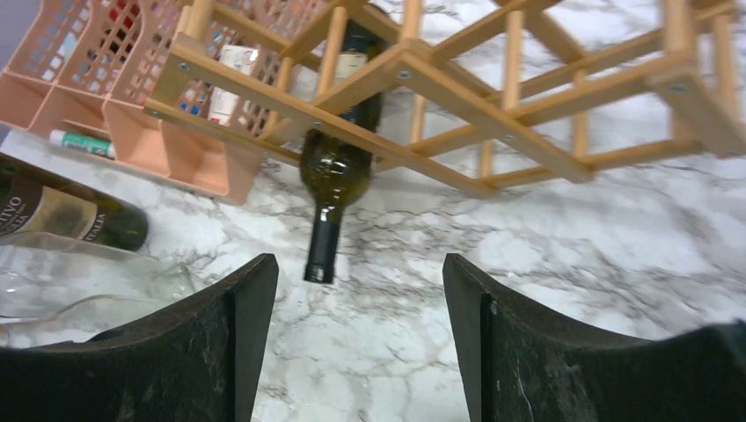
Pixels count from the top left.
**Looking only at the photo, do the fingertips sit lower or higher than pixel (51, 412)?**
higher

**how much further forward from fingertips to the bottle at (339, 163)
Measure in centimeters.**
approx. 18.5 centimeters

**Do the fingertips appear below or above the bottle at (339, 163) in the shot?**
below

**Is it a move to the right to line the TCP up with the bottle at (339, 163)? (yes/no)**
no

